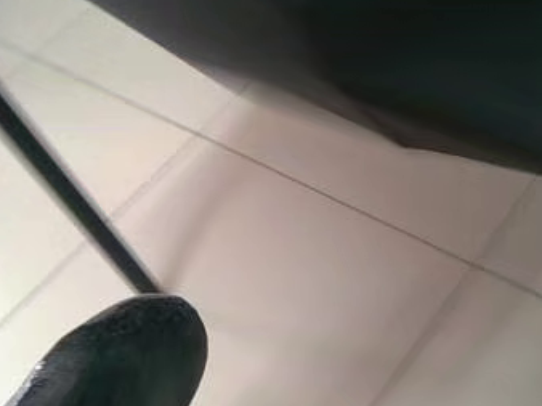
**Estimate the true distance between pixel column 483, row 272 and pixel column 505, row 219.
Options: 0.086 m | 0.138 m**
0.086 m

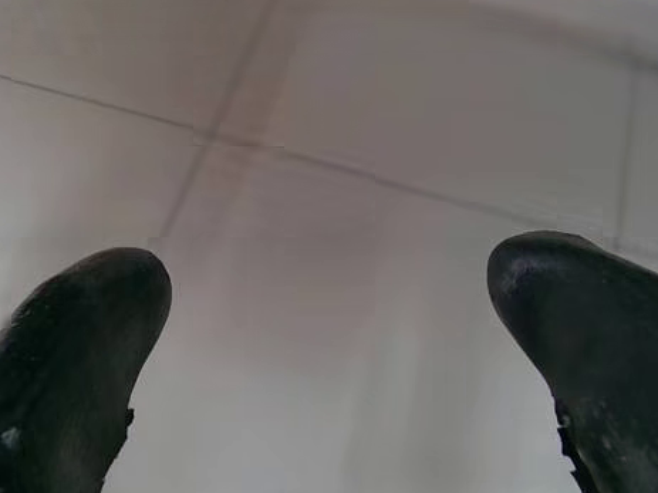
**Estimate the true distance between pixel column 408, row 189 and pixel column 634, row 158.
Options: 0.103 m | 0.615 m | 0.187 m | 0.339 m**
0.339 m

